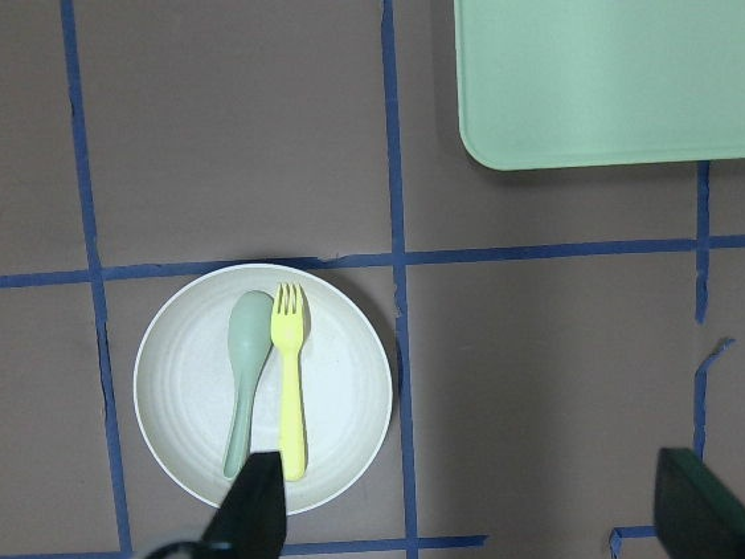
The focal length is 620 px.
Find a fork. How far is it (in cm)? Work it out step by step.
Position in the image: (287, 314)
Opposite edges: (286, 284), (290, 480)
Size in pixels = √((290 − 286)² + (480 − 284)²) = 196 px
Actual size ≈ 15.5 cm
Distance = focal length × actual size / size in pixels = 620 × 15.5 / 196 = 49.0 cm
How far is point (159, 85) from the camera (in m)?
0.464
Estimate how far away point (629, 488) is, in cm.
51.0
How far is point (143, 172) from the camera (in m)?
0.473
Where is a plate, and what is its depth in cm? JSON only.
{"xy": [181, 371], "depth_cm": 49.1}
